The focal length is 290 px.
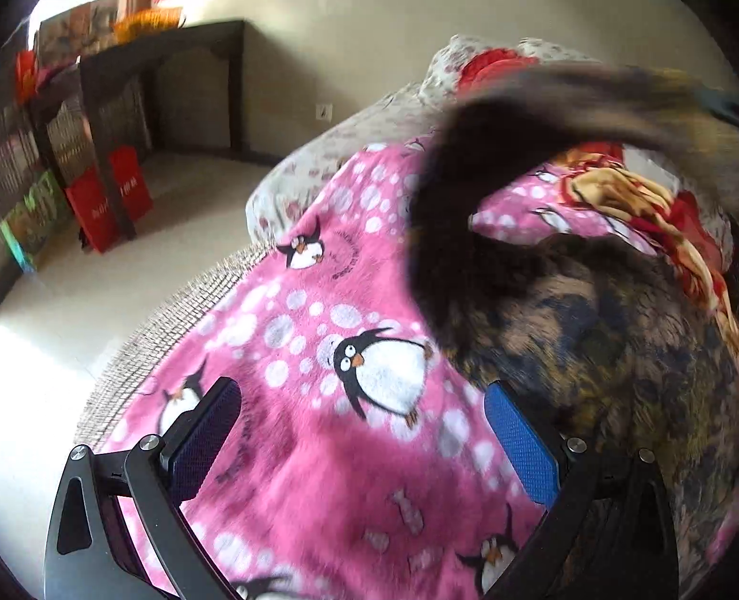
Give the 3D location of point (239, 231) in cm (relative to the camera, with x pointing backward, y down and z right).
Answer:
(-96.3, -25.0, -46.7)

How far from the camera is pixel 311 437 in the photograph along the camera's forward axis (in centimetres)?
12.3

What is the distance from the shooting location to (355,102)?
1045 millimetres

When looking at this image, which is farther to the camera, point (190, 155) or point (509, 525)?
point (190, 155)

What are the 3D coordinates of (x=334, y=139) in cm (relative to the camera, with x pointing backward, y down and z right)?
(-41.6, -25.7, -5.5)

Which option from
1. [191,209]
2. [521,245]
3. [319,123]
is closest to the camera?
[521,245]

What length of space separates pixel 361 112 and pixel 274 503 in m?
0.679

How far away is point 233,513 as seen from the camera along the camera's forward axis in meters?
0.094

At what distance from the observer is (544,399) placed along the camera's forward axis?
0.395ft

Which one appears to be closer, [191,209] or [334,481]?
[334,481]

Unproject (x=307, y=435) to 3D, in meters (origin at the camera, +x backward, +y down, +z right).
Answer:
(-0.124, 0.063, -0.029)

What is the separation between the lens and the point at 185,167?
1227mm

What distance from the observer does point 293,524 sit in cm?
9.5

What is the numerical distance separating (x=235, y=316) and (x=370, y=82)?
1197 millimetres

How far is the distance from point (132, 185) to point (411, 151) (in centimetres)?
120.2

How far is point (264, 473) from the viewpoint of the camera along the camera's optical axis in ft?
0.362

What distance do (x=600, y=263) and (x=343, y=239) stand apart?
0.613 feet

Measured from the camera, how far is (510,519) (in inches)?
4.26

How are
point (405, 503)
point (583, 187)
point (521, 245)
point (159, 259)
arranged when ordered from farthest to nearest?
point (159, 259) → point (583, 187) → point (521, 245) → point (405, 503)

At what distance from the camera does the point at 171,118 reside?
48.33 inches

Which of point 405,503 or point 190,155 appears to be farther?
point 190,155

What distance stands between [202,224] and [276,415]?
107.9 cm

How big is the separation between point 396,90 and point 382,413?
1.223 meters
